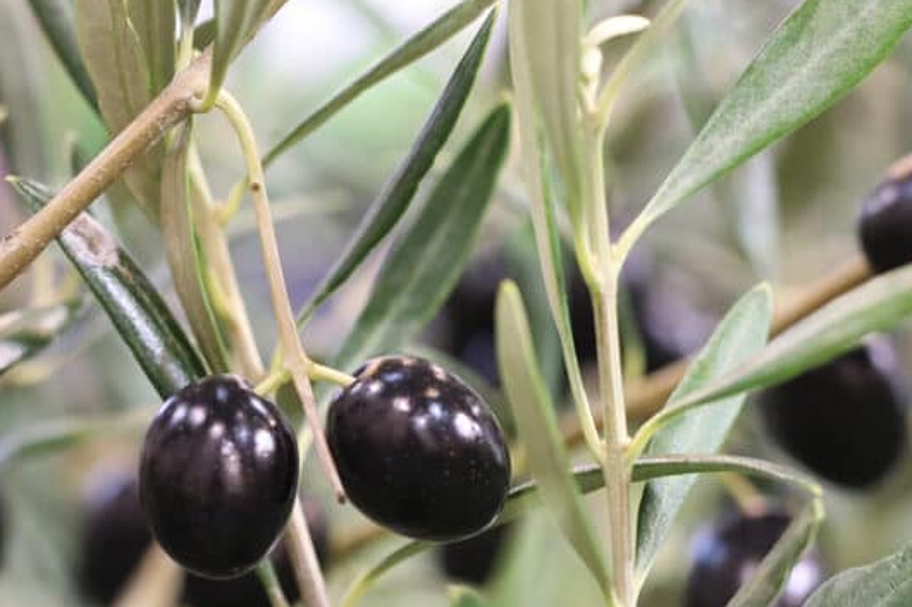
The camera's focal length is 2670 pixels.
### How wide does the hand have to open to take the olive fruit at pixel column 217, row 475? Use cm. Reply in plain English.
Approximately 1.3 cm.

### Estimate the distance from the camera to the olive fruit at pixel column 217, row 475. Use cm. Reply in plain English.
Roughly 21.5 cm.

